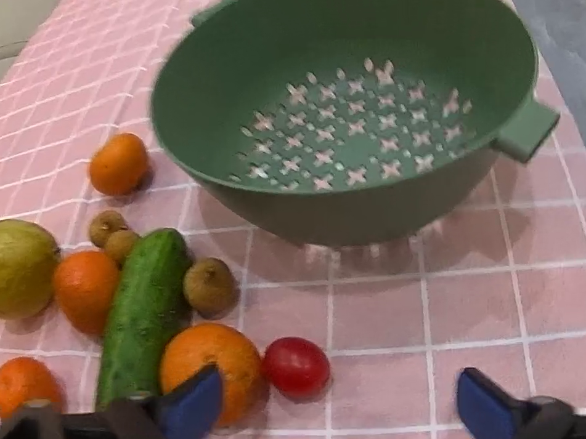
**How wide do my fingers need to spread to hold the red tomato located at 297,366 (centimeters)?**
About 3 cm

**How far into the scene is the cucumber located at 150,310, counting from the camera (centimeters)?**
About 21 cm

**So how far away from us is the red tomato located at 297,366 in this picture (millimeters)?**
About 192 mm

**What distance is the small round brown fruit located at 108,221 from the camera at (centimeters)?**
About 26 cm

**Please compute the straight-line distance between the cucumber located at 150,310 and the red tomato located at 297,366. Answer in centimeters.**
About 8 cm

